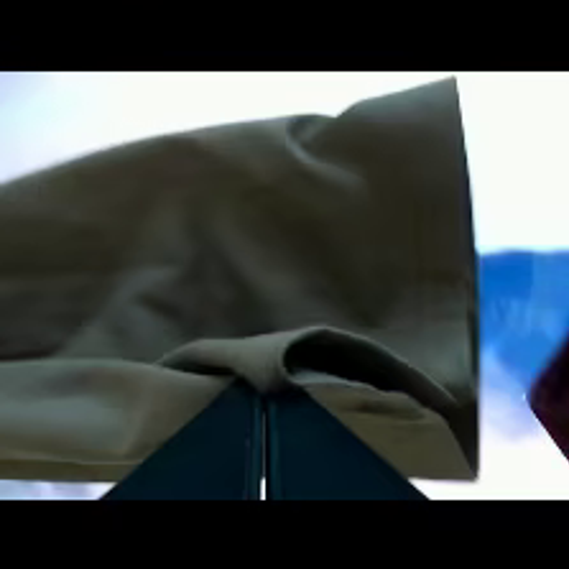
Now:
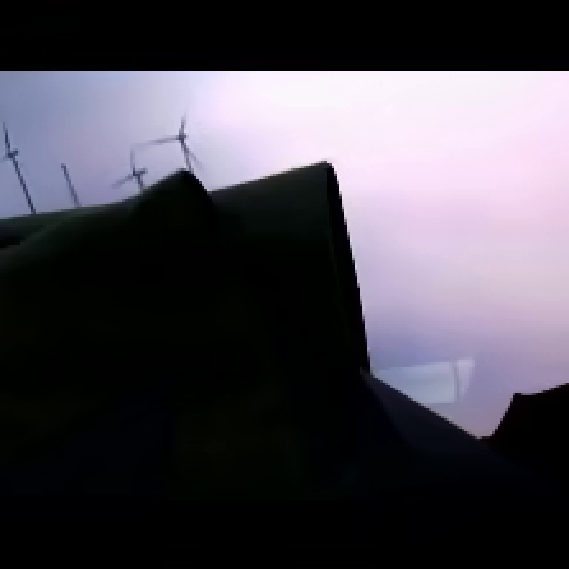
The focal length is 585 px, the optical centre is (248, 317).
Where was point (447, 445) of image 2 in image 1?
on the gripper
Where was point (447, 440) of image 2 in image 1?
on the gripper
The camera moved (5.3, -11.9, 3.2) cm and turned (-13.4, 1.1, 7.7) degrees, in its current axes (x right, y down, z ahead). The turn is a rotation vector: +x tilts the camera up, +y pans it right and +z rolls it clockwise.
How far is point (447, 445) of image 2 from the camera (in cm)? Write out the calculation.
In image 1: it moves with the camera, so can't triangulate
Estimated depth: about 11.6 cm
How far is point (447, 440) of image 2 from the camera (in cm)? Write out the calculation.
In image 1: it moves with the camera, so can't triangulate
Estimated depth: about 11.9 cm
